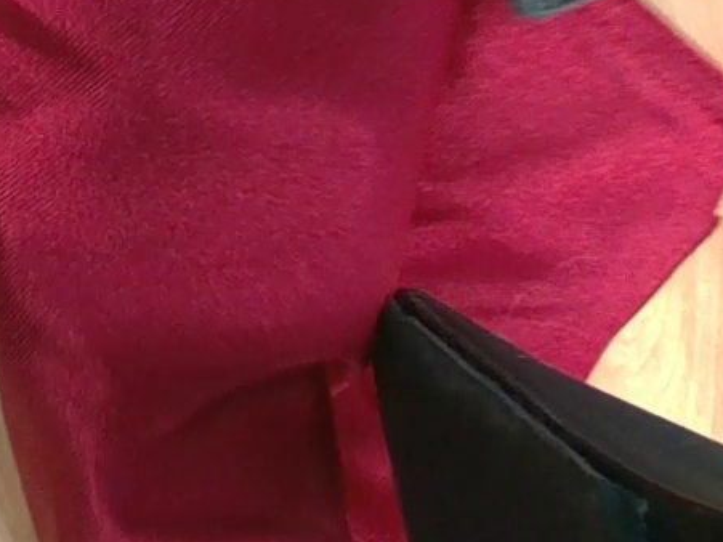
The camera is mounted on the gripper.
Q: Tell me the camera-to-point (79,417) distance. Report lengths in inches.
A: Approx. 6 inches
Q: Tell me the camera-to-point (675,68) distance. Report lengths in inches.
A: Approx. 7 inches
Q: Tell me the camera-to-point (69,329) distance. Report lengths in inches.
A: Approx. 6 inches
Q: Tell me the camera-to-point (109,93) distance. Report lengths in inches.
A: Approx. 5 inches
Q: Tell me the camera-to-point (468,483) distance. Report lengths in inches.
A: Approx. 5 inches
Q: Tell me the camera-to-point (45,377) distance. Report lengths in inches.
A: Approx. 6 inches
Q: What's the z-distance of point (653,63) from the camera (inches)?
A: Approx. 7 inches
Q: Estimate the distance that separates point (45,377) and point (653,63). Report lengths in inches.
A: Approx. 4 inches
